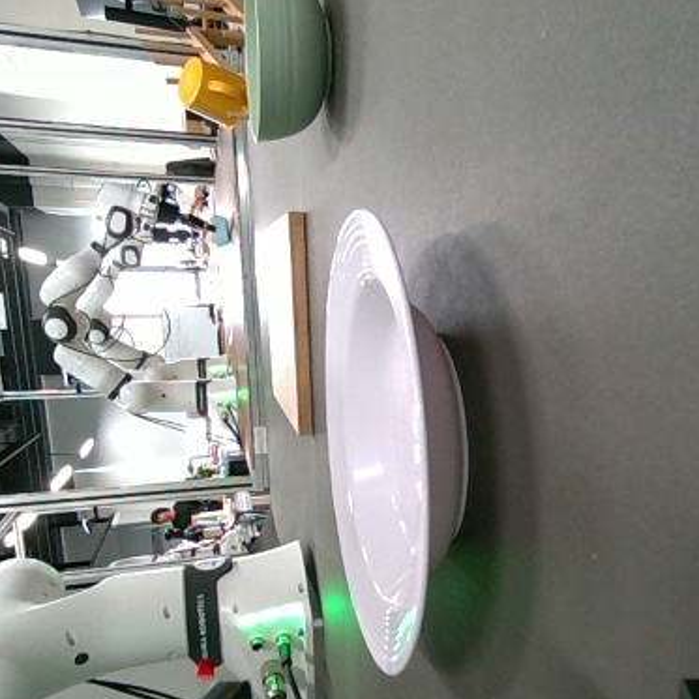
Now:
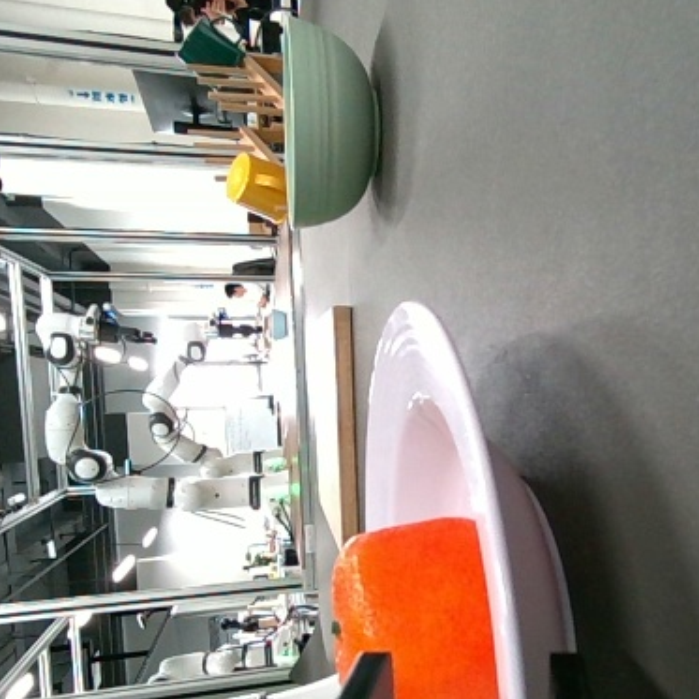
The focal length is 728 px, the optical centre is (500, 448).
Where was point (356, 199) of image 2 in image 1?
[312, 117]
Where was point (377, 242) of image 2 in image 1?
[330, 157]
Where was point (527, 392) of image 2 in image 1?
[444, 275]
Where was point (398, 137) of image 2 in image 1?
[349, 67]
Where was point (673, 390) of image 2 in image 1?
[520, 266]
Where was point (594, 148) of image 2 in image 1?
[484, 112]
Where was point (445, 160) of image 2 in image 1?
[388, 96]
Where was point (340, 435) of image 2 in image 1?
[294, 329]
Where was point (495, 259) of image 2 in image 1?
[424, 179]
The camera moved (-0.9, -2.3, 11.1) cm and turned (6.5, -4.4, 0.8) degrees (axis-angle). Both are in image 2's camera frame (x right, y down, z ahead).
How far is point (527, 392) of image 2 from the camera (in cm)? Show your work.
In image 1: (444, 275)
Lens distortion: small
With the camera's turn undone = (444, 275) rotated by (-6.5, 4.4, -0.8) degrees = (499, 361)
Parallax in y = 361 - 392 = -31 px
Pixels from centre = 361 - 448 = -87 px
Depth = (focal length * move down - pixels from centre * move ahead) / parallax = (728 * (-2.3) - (-87) * 11.1) / (-31) = (-1674.4 - (-965.7)) / (-31) = -708.7 / (-31) = 22.9 cm
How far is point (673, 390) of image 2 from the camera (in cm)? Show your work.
In image 1: (520, 266)
Lens distortion: small
With the camera's turn undone = (520, 266) rotated by (-6.5, 4.4, -0.8) degrees = (573, 350)
Parallax in x = 573 - 673 = -100 px
Pixels from centre = 573 - 500 = 73 px
Depth = (focal length * move right - pixels from centre * move ahead) / parallax = (728 * (-0.9) - 73 * 11.1) / (-100) = (-655.2 - 810.3) / (-100) = -1465.5 / (-100) = 14.7 cm
